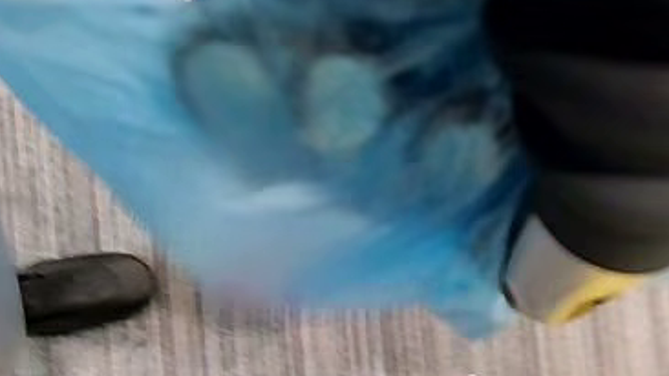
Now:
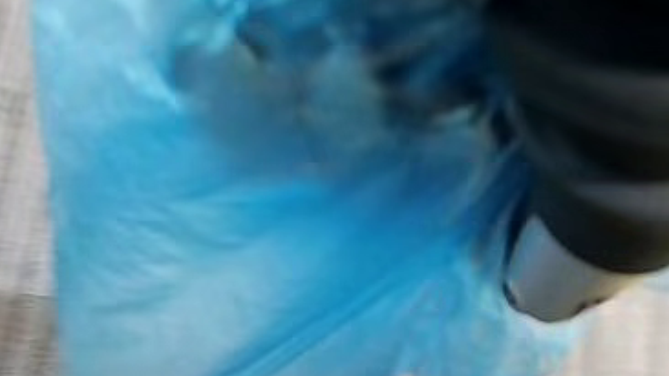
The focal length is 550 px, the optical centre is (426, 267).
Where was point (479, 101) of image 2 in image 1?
on the gripper
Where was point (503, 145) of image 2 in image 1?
on the gripper
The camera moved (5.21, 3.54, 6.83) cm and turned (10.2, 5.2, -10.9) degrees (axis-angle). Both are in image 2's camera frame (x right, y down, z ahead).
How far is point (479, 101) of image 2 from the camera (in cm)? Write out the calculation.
Match in image 1: it moves with the camera, so can't triangulate
Depth ≈ 8.9 cm
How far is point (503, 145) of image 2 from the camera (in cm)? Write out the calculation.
Match in image 1: it moves with the camera, so can't triangulate
Depth ≈ 9.2 cm
